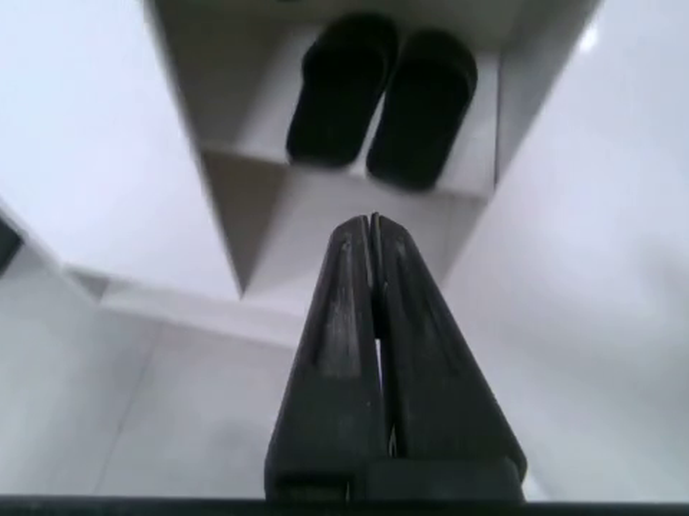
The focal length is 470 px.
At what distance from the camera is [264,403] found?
2.312ft

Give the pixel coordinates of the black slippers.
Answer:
(419, 118)

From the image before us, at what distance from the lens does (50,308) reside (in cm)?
76.5

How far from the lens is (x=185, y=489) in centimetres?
66.1

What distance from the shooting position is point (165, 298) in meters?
0.78

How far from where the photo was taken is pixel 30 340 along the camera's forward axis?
0.73m

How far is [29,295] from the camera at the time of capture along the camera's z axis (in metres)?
0.78

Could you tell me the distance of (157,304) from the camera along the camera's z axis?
2.531ft
